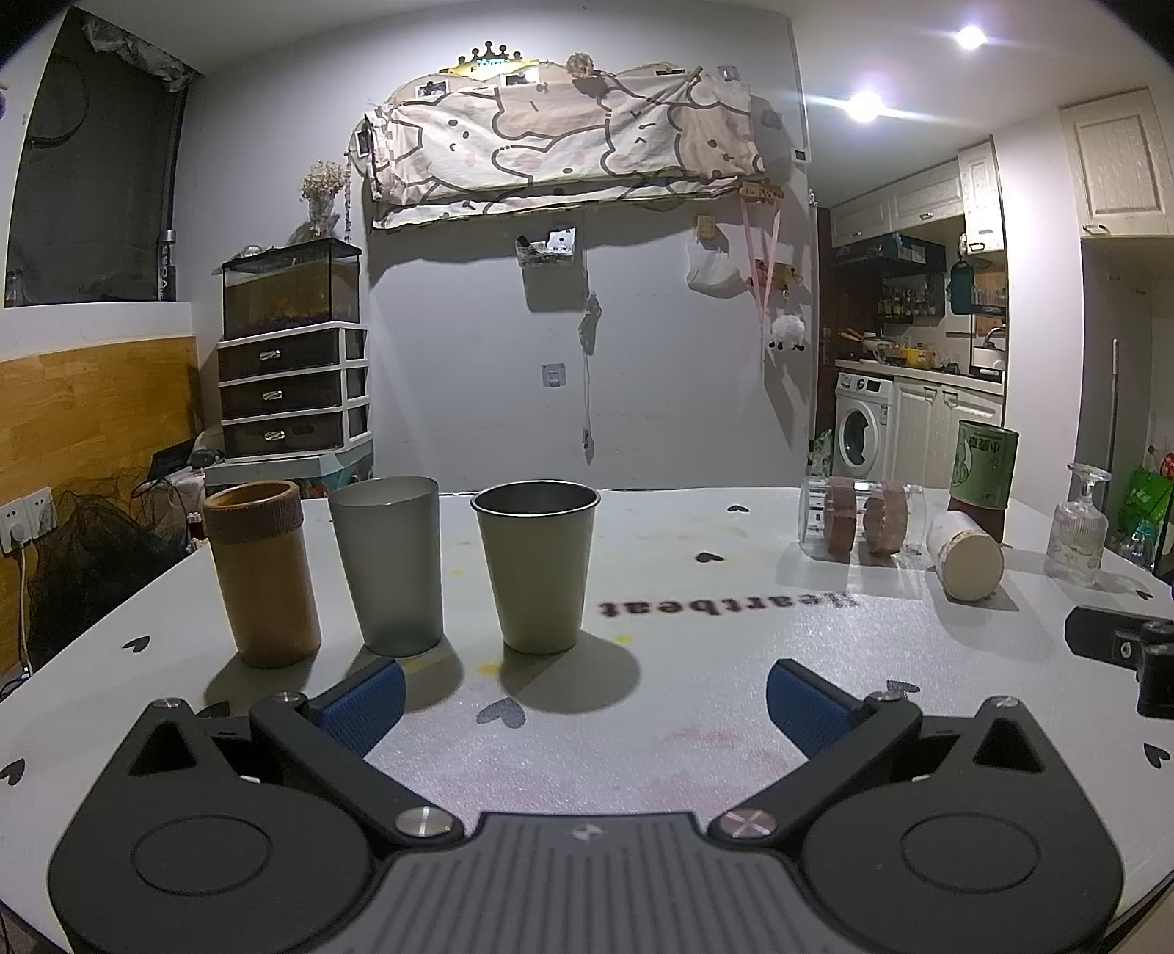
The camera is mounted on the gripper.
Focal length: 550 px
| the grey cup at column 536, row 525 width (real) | 65 mm |
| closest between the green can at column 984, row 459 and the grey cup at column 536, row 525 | the grey cup |
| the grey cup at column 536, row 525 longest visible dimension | 119 mm |
